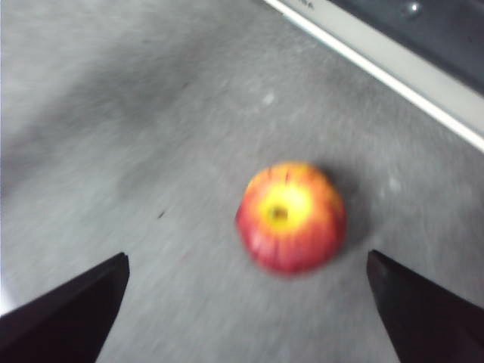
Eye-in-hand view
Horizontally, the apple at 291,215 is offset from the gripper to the right.
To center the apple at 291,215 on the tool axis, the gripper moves 25 mm to the right and 21 mm down.
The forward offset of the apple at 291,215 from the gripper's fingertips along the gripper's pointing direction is 78 mm.
